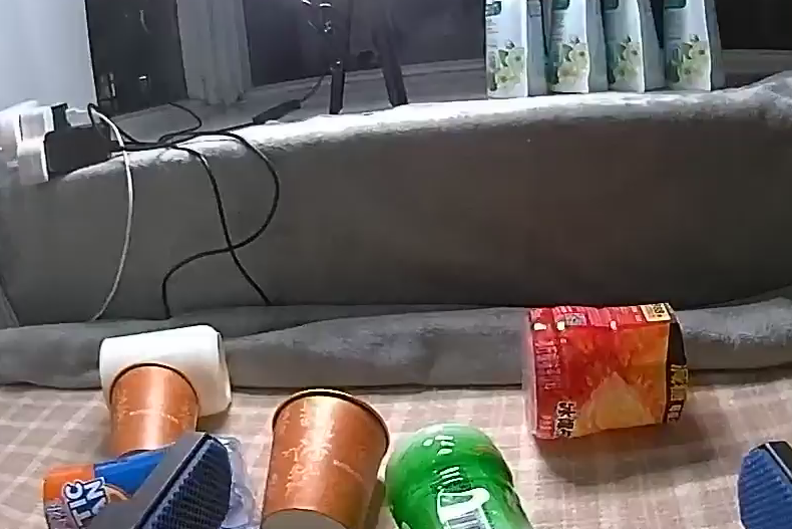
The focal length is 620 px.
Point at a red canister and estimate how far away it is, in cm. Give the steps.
Position in the image: (602, 371)
Edges: (596, 306), (613, 432)
Size in the image = √((613 − 596)² + (432 − 306)²) = 127 px
Physical size ≈ 7.8 cm
Distance from the camera = focal length × physical size / size in the image = 620 × 7.8 / 127 = 38.1 cm
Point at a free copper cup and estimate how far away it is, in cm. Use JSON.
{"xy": [320, 482], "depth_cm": 29.6}
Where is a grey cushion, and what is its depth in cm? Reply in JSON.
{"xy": [476, 196], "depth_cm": 47.4}
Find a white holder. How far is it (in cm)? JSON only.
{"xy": [175, 347], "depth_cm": 42.2}
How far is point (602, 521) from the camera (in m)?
0.32
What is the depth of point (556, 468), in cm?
36.9
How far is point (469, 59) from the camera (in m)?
1.22
